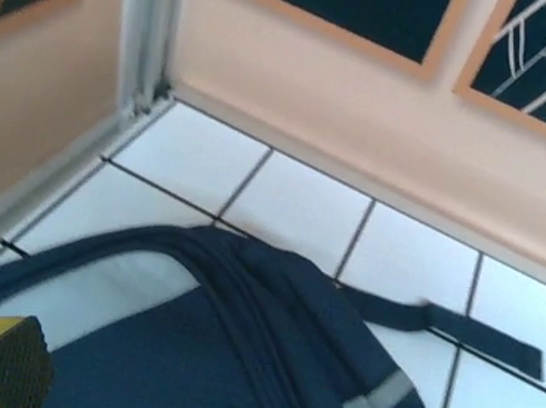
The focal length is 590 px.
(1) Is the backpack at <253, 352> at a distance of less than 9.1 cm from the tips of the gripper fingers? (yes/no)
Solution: No.
